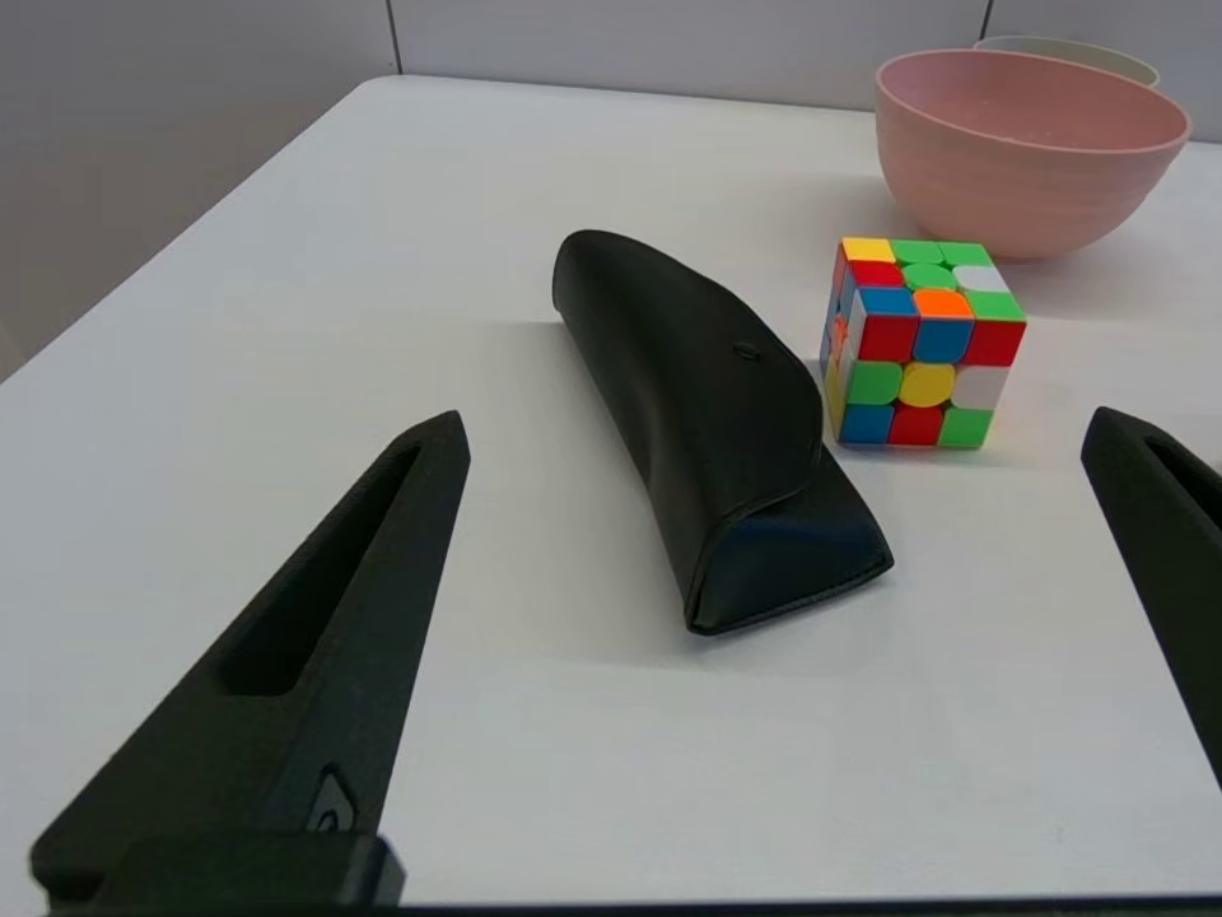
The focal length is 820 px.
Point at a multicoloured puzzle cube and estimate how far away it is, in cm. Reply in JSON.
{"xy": [924, 320], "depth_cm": 26.3}
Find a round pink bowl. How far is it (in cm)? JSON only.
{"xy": [1021, 189], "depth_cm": 35.2}
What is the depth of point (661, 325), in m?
0.279
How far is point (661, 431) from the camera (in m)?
0.253
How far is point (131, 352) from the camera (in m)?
0.316
